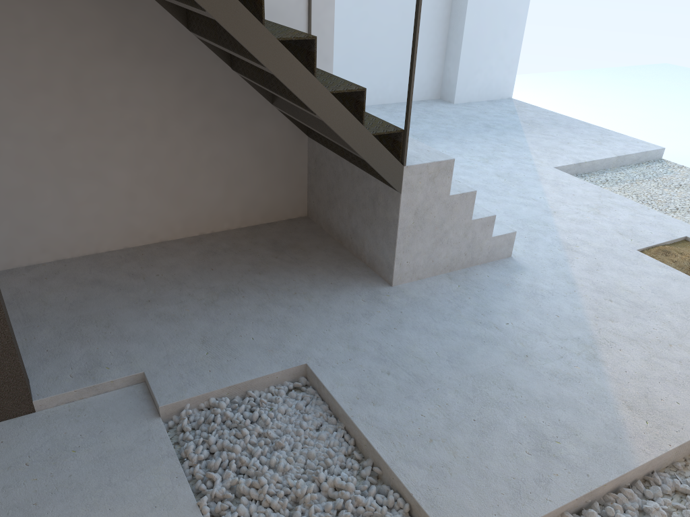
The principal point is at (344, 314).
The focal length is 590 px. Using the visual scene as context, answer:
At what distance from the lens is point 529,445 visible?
2456 millimetres

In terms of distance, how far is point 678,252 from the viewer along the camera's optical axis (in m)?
4.06

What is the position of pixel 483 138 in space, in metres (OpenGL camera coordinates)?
(1.45, 1.85, -6.24)

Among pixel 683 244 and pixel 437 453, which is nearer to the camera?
pixel 437 453

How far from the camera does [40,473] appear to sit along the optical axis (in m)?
2.30

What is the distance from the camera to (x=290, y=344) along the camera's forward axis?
2988mm

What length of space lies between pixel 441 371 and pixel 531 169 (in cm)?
328

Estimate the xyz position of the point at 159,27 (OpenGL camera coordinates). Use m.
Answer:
(-1.02, 1.58, -3.27)

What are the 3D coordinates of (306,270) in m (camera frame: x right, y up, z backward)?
(-0.24, 0.27, -3.64)

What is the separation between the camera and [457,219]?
138 inches

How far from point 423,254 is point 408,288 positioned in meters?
0.22

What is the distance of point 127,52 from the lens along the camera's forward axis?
10.7ft

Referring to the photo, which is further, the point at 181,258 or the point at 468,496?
the point at 181,258

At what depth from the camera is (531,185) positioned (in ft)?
16.7

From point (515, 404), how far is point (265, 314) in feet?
4.51

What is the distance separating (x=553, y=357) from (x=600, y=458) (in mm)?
684

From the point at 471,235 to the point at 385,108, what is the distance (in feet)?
13.4

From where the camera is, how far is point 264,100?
12.4ft

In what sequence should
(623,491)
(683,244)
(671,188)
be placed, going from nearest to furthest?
1. (623,491)
2. (683,244)
3. (671,188)

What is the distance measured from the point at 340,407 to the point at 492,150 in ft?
13.6

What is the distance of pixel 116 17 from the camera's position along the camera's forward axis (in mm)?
3153

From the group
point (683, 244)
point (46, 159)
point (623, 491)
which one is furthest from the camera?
point (683, 244)

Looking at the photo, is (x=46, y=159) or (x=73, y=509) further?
(x=46, y=159)
